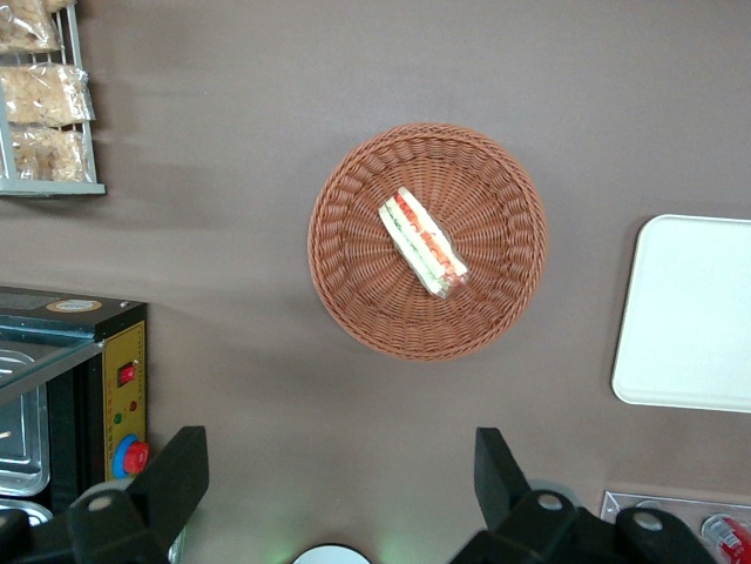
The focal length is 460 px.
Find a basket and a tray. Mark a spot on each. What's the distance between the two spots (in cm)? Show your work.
Basket: at (471, 185), depth ≈ 58.4 cm
Tray: at (684, 347), depth ≈ 62.8 cm
Difference in the image plane ≈ 37.4 cm
Depth difference = 62.8 - 58.4 = 4.4 cm
Straight-line distance = √(difference in the image plane² + depth difference²) = √(37.4² + 4.4²) = 37.7 cm
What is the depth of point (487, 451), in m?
0.129
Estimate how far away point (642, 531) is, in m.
0.092
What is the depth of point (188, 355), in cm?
65.9
